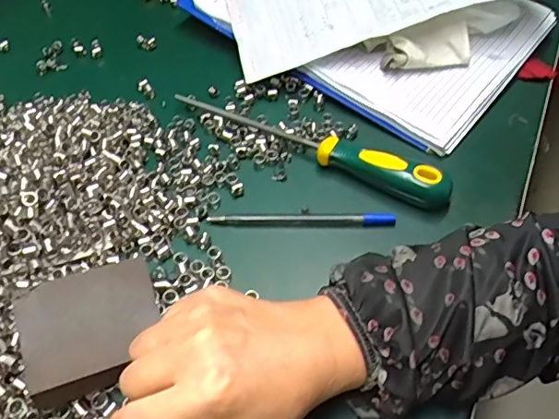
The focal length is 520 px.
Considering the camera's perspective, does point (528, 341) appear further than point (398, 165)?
No

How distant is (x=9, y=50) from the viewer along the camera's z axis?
0.547m

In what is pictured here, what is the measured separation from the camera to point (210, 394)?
0.743 feet

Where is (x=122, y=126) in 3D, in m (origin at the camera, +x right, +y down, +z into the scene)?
(-0.137, -0.072, 0.450)

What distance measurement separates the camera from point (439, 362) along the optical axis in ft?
0.924

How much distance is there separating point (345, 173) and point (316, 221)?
0.164ft

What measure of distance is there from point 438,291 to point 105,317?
195 mm

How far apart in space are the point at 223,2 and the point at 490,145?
0.298 m

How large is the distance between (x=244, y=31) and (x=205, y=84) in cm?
6.2

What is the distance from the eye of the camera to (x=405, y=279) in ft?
0.950

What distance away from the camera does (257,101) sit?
0.483 m

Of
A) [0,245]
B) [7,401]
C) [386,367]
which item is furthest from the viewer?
[0,245]

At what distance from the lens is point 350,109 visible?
0.465 meters

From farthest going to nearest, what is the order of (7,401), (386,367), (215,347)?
(7,401)
(386,367)
(215,347)

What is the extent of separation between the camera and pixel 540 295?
0.936ft

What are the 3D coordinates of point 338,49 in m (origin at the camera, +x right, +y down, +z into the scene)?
(0.053, -0.145, 0.467)

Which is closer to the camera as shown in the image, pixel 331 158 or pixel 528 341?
pixel 528 341

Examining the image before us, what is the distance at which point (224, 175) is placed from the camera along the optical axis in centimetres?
41.9

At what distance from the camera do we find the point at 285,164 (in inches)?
16.94

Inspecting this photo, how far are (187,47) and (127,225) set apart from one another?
0.232m

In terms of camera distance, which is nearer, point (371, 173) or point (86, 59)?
point (371, 173)

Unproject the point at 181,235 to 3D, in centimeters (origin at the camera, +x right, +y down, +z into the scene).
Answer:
(-7.4, 2.0, 38.8)

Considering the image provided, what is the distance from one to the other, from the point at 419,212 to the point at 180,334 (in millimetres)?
224
